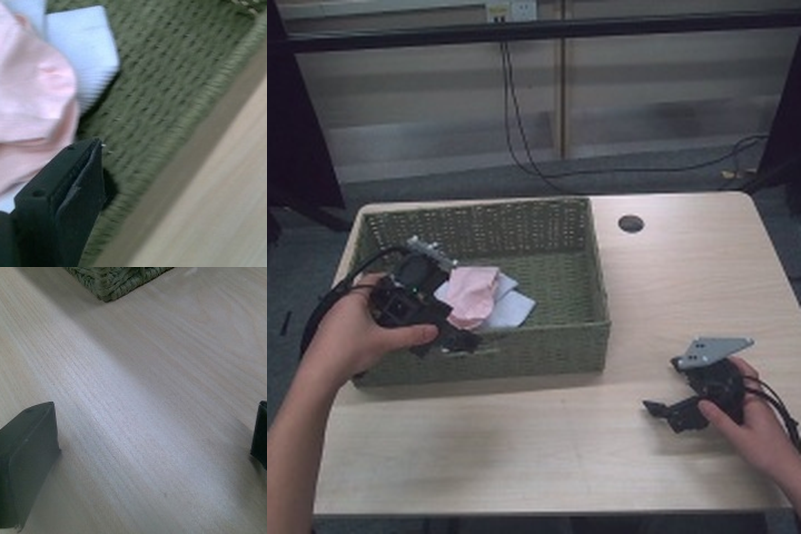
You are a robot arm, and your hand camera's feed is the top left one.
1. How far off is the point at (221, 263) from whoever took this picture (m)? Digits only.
0.234
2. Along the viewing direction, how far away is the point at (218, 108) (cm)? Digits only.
26.3
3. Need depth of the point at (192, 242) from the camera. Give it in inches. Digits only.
9.3
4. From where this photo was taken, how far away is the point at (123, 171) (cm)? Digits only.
24.4
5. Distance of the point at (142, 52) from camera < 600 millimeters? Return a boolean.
True
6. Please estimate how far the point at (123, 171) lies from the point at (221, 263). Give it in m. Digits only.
0.110
